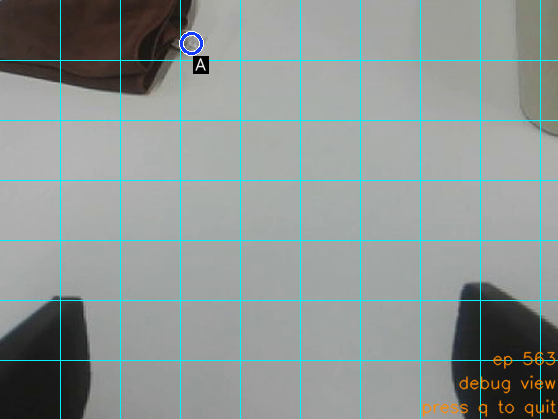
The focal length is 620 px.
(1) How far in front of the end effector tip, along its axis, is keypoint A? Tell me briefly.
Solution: Around 0.429 m forward.
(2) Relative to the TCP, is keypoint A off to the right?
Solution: No
